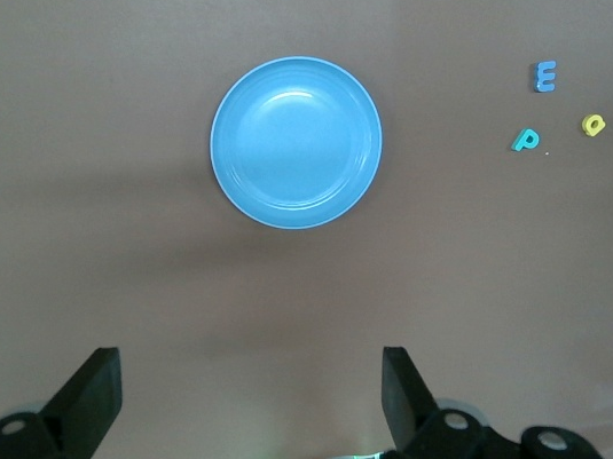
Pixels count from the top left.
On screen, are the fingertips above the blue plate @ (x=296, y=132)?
no

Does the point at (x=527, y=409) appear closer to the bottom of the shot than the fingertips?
yes

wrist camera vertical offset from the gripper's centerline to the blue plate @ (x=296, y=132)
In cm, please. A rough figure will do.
up: 10

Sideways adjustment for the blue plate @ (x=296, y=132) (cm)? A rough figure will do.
right: 3

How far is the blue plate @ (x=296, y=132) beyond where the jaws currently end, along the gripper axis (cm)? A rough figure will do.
37

